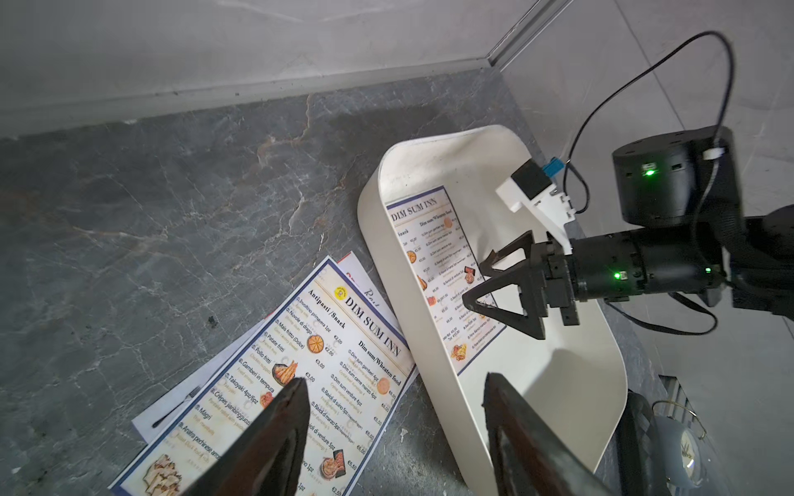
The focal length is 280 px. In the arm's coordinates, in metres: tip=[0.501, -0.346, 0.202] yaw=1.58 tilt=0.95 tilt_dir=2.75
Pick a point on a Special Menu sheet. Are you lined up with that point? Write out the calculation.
Special Menu sheet: pixel (326, 339)
Spot straight below the gripper: (297, 370)
Offset right in the picture ≈ 0.023 m
Offset up in the picture ≈ 0.024 m
Picture right, in the arm's axes = (cos(yaw), sin(yaw)) = (cos(1.58), sin(1.58)) = (-0.009, 1.000)
Picture up, in the arm's axes = (-sin(yaw), cos(yaw)) = (-1.000, -0.009)
Move = offset right * picture right + offset up * picture up = 0.023 * (-0.009, 1.000) + 0.024 * (-1.000, -0.009) = (-0.024, 0.023) m
Goal = tip + move = (0.501, -0.346) + (-0.024, 0.023) = (0.477, -0.323) m
Distance to move = sqrt((-0.024)^2 + 0.023^2) = 0.033 m
Lined up (within 0.02 m)? 0.033 >= 0.02, so no
